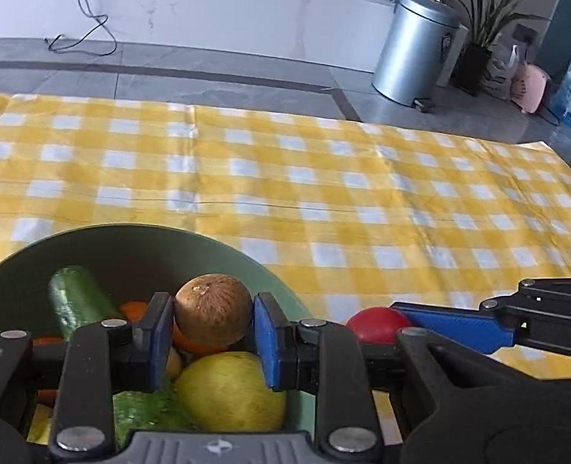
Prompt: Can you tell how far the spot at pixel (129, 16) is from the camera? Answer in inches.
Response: 56.1 inches

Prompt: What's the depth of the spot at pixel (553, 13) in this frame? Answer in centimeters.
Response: 204.1 centimeters

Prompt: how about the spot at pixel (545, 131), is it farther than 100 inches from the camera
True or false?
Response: False

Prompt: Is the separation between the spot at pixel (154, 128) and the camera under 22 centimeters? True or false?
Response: False

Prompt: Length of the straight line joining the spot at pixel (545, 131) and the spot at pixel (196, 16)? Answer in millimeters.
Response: 1717 millimeters

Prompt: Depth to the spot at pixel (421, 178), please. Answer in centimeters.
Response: 53.8 centimeters

